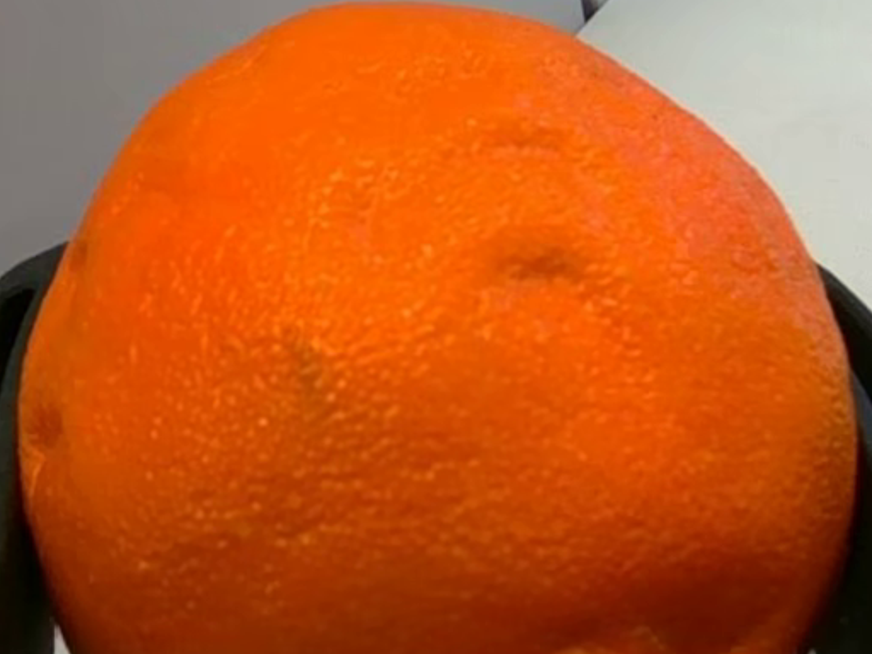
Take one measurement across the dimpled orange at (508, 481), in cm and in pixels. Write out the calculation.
Real size ≈ 6.3 cm
Edges: (64, 259), (809, 631)
Size in the image = √((809 − 64)² + (631 − 259)²) = 833 px
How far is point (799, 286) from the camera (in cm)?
8.6
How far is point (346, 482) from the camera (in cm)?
6.9
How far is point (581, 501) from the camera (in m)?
0.07
